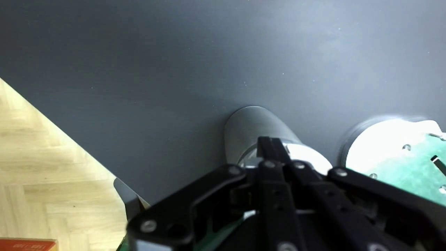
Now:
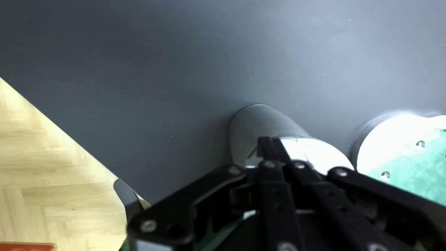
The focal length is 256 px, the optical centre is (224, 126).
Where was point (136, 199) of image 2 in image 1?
[135, 197]
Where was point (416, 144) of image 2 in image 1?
[403, 147]
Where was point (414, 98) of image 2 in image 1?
[401, 103]
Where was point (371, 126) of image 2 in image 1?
[360, 130]
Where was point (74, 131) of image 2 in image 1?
[75, 133]
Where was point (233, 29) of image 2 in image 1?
[227, 36]
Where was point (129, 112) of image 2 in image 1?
[128, 116]
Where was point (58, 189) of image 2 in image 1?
[59, 186]
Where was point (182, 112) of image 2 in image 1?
[179, 115]
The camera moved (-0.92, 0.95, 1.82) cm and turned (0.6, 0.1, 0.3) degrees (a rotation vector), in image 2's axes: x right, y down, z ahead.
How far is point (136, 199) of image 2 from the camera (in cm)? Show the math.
In image 1: (135, 197)
Lens distortion: small
With the camera's turn undone = (135, 197) rotated by (-0.6, -0.1, -0.3) degrees = (135, 200)
Shift in x = 135 - 136 = -1 px, too small to triangulate
Depth ~ 122.3 cm
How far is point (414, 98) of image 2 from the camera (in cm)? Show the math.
In image 1: (401, 103)
Lens distortion: small
With the camera's turn undone = (401, 103) rotated by (-0.6, -0.1, -0.3) degrees = (400, 105)
Shift in x = 400 - 414 = -14 px
Pixels from centre = 400 - 224 = 176 px
Depth = (focal length * move right - pixels from centre * move ahead) / shift = (256 * (-0.92) - 176 * 1.82) / (-14) = (-235.52 - 320.32) / (-14) = -555.84 / (-14) = 39.7 cm
